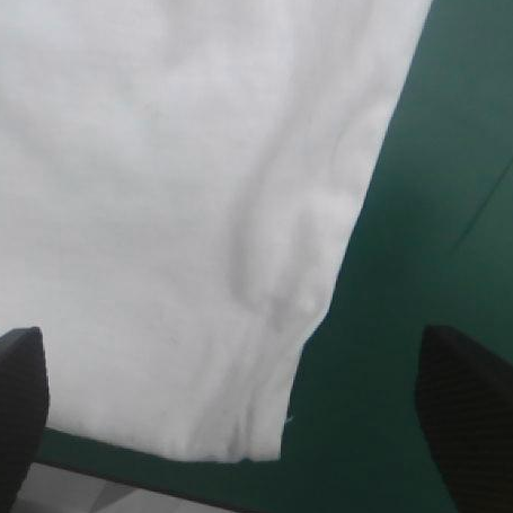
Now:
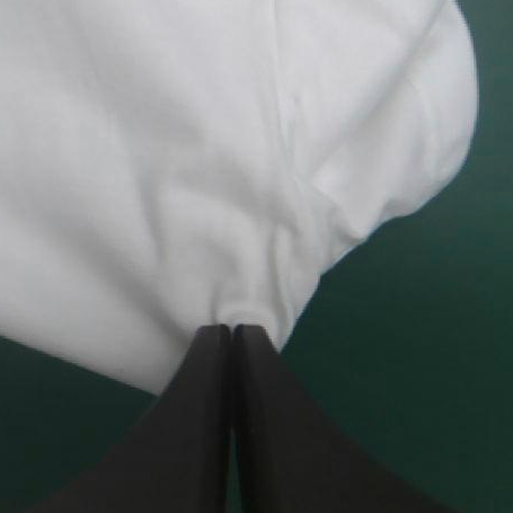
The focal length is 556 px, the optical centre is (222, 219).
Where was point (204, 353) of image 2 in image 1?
on the gripper
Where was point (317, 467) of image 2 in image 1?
on the gripper
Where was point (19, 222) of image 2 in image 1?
out of view
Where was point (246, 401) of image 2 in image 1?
on the gripper
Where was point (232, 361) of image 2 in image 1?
on the gripper
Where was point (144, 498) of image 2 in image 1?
on the gripper
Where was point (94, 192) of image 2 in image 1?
out of view
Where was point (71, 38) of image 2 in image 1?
out of view
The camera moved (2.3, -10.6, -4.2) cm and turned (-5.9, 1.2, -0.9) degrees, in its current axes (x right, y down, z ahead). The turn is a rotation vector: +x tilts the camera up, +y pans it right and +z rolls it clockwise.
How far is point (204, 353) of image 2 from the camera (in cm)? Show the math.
Match in image 1: it moves with the camera, so can't triangulate
Depth ≈ 10.3 cm
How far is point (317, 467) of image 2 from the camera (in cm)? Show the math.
Match in image 1: it moves with the camera, so can't triangulate
Depth ≈ 7.0 cm
